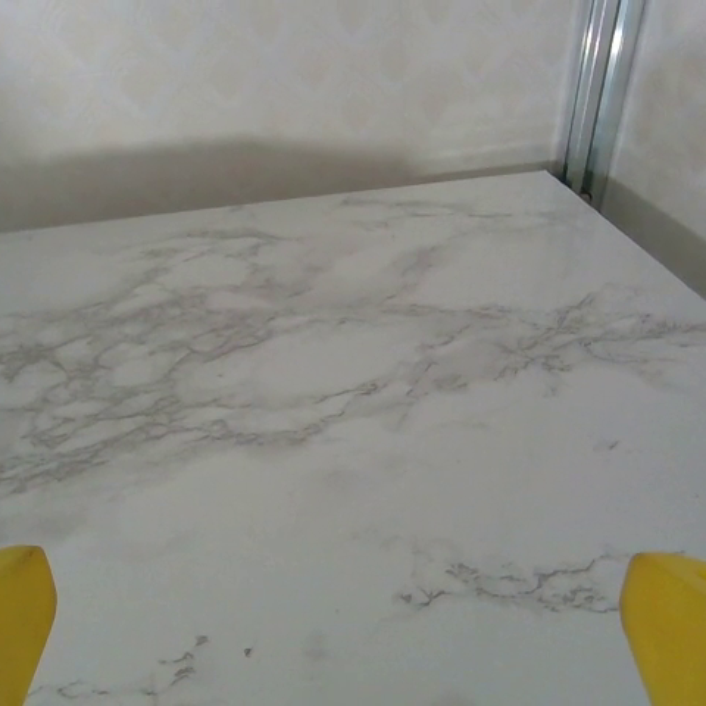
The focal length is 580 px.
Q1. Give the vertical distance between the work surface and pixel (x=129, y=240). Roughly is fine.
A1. Its height is 0.00 m.

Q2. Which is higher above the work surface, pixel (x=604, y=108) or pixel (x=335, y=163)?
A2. It's pixel (x=604, y=108).

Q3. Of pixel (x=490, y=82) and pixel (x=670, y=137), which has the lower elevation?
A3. It's pixel (x=670, y=137).

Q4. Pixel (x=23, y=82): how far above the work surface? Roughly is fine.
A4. Its height is 0.10 m.

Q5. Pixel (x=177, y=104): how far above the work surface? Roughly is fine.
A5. Its height is 0.07 m.

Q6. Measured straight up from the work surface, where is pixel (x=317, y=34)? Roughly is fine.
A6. Its height is 0.11 m.

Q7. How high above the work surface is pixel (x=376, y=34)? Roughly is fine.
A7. Its height is 0.11 m.

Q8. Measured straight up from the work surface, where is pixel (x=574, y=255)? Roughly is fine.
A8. Its height is 0.00 m.

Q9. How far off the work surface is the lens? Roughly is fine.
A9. The camera is at 0.18 m.

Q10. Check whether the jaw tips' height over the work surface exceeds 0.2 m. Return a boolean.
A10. false

